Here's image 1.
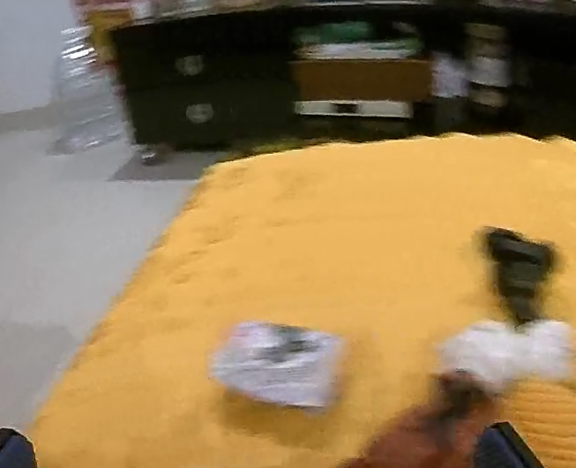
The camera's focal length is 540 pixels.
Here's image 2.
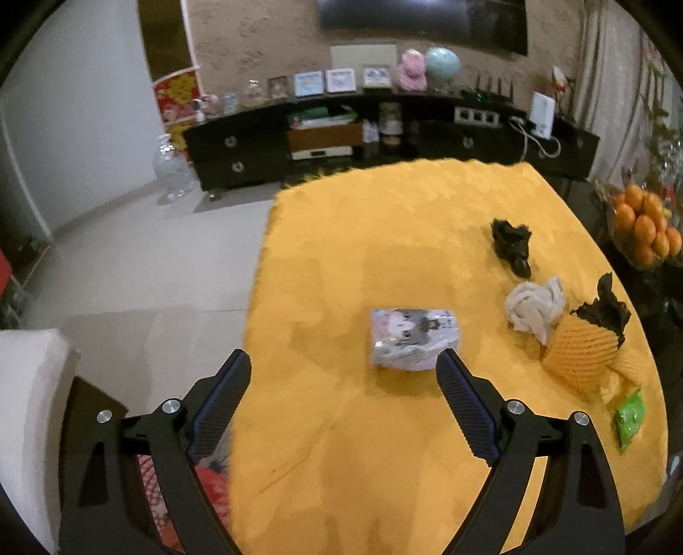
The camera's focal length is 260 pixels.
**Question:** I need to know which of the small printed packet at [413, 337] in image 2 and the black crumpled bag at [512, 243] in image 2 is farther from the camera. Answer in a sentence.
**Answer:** The black crumpled bag is more distant.

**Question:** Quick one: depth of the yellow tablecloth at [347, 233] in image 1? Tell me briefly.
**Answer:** Approximately 47.1 centimetres.

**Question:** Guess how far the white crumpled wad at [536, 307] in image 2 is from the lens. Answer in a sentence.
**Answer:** The camera is 19.1 centimetres from the white crumpled wad at [536, 307] in image 2.

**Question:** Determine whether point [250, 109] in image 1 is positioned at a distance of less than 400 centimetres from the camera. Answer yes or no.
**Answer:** Yes.

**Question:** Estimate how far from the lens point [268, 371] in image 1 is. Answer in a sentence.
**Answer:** The depth is 31.0 centimetres.

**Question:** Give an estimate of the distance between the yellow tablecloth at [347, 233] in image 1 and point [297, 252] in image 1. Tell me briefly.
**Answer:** Somewhere around 4.9 centimetres.

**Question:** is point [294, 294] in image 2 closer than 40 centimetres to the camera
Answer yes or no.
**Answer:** Yes.

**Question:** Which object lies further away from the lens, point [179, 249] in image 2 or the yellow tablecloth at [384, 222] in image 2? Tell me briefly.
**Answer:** Point [179, 249] in image 2.

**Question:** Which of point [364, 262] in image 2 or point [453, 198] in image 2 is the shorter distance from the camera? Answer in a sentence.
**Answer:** Point [364, 262] in image 2 is in front.

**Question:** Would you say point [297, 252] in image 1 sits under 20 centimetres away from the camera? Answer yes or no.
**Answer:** No.

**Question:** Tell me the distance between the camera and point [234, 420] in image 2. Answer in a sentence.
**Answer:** I'd estimate 18.8 centimetres.

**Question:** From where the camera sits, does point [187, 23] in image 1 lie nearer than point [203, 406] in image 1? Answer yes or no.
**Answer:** No.

